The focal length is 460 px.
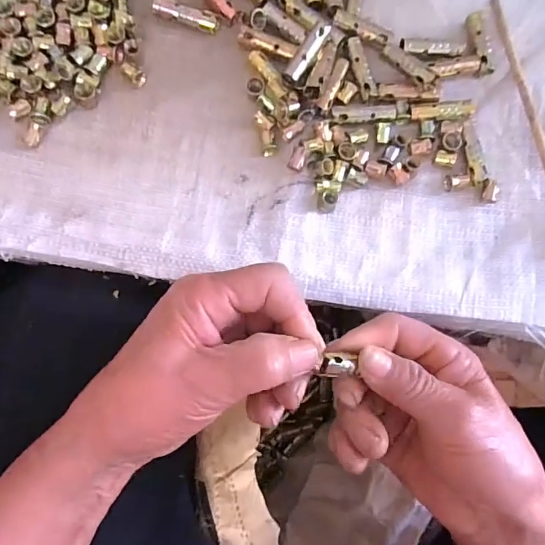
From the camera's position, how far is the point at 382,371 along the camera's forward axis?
0.219 metres

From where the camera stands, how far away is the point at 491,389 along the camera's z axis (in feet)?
0.758

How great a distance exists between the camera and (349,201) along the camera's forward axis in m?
0.285

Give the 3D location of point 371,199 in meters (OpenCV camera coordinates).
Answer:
(0.062, -0.046, 0.285)

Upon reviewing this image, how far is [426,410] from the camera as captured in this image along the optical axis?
21.6cm

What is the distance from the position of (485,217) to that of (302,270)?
117 millimetres

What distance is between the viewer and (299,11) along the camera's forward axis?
11.28 inches

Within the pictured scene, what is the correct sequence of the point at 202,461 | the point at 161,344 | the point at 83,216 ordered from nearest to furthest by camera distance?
the point at 161,344, the point at 83,216, the point at 202,461

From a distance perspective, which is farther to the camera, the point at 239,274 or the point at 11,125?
the point at 11,125

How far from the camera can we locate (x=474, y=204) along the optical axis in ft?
0.923

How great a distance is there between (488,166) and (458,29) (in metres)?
0.097

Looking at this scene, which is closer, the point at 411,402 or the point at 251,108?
the point at 411,402

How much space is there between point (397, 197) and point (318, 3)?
135 mm

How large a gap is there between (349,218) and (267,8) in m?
0.143

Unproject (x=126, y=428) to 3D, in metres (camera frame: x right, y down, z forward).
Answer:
(-0.064, 0.068, 0.200)

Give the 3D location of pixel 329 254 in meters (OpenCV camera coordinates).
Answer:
(0.035, -0.011, 0.276)

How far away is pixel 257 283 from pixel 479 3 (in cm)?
25.7

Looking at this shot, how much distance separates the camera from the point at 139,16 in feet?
0.943

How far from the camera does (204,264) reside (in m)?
0.267

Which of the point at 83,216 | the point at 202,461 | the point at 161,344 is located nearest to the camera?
the point at 161,344

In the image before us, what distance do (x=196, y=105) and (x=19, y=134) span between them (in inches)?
4.19

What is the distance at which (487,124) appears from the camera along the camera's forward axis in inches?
11.36
